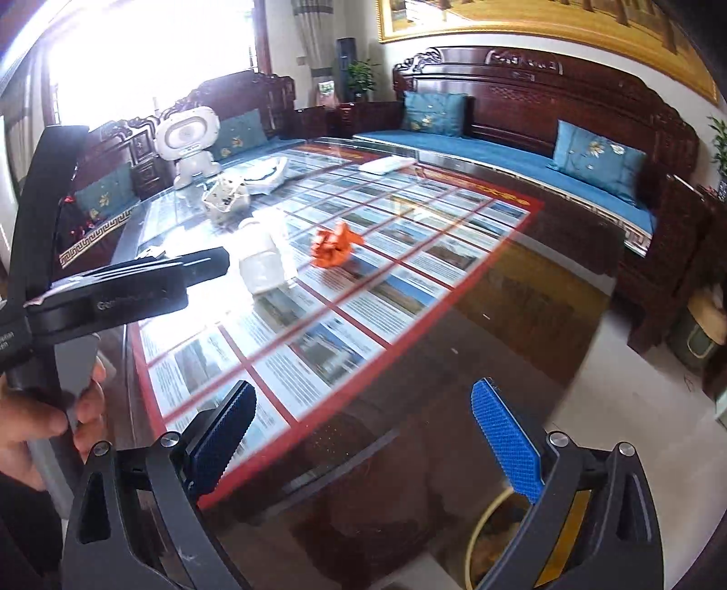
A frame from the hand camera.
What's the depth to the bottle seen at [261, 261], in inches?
11.0 in

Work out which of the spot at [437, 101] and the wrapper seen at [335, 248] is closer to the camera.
the wrapper seen at [335, 248]

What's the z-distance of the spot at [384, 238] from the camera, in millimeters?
378 mm

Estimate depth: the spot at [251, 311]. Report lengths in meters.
0.289 m

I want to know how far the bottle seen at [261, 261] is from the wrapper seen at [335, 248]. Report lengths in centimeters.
8.3 cm

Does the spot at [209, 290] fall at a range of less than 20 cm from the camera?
no

